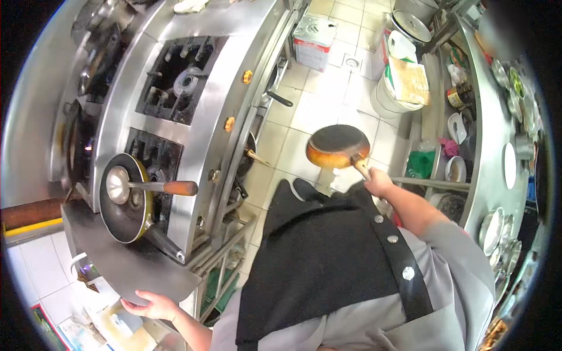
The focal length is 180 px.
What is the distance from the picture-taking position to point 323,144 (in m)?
0.680

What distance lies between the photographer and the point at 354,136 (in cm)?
64.3

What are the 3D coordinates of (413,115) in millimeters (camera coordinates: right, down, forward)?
(967, -450, 920)

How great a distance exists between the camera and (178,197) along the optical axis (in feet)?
1.516

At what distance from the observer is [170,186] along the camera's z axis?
300mm

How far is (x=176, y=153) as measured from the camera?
454 millimetres

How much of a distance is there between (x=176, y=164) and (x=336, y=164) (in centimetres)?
53.5

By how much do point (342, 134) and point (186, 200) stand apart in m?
0.613

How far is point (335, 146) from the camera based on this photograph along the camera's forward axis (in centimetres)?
64.8

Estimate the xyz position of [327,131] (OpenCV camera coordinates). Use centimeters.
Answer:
(22.6, -20.8, 73.0)

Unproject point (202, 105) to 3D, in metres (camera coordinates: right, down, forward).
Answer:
(-0.200, -0.204, 0.436)

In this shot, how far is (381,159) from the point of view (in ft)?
3.638

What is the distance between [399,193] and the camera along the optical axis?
0.398 m

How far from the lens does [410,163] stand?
89.5 cm
